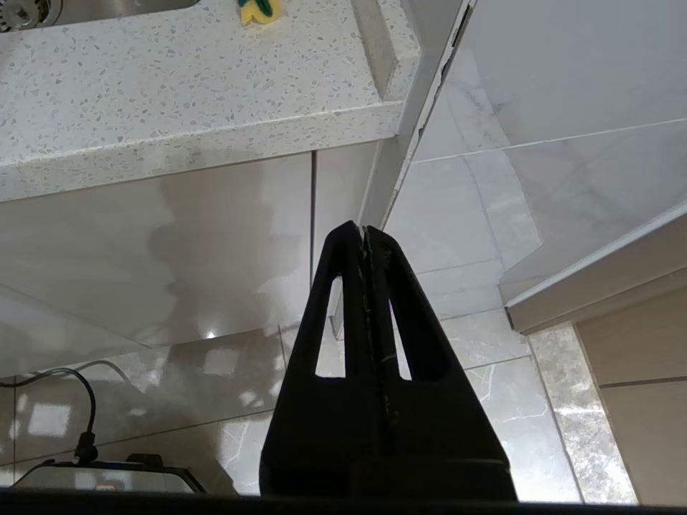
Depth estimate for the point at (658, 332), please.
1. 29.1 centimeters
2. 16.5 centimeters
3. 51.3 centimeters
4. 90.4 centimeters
4
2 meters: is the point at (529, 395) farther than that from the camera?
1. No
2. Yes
1
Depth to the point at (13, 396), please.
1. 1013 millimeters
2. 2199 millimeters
1
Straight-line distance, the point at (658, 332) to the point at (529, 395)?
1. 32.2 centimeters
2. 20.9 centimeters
1
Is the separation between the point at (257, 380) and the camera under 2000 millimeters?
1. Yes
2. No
1
